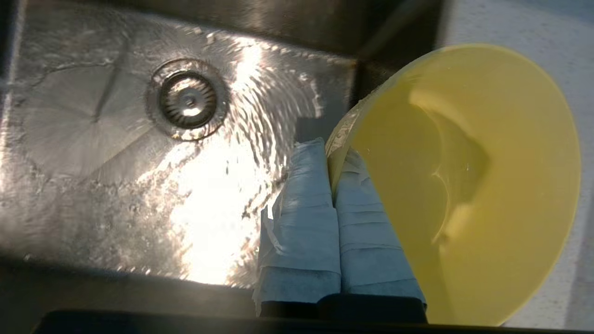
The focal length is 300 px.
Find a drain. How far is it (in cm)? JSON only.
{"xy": [186, 93], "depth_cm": 45.3}
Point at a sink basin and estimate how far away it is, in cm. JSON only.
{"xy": [135, 200], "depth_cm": 45.0}
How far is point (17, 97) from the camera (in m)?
0.428
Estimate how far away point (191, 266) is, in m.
0.455
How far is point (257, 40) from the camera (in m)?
0.456
